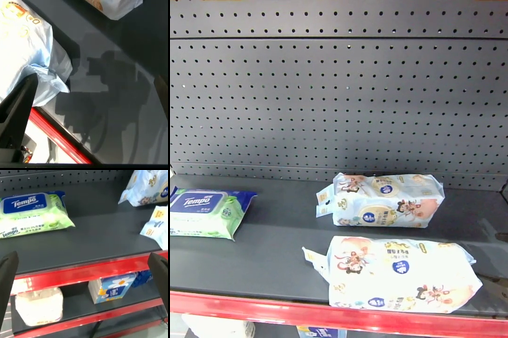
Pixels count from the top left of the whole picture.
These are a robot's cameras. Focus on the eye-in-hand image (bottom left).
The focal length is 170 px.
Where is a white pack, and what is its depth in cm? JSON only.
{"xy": [38, 306], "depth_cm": 58.2}
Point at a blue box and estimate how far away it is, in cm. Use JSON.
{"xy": [113, 285], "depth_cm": 63.0}
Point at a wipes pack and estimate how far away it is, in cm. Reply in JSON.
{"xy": [26, 213], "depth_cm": 37.0}
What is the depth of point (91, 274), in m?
0.37
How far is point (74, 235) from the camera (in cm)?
41.2
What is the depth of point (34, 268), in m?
0.35
